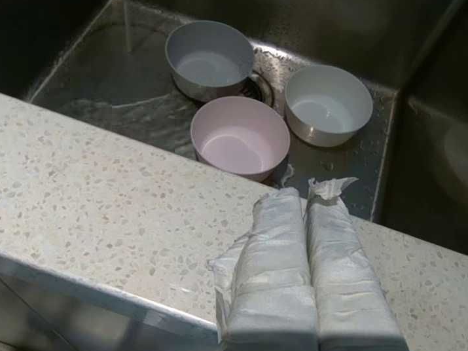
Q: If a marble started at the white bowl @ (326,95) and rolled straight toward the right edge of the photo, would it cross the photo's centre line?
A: no
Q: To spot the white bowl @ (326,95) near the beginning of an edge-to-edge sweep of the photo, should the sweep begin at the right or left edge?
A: right
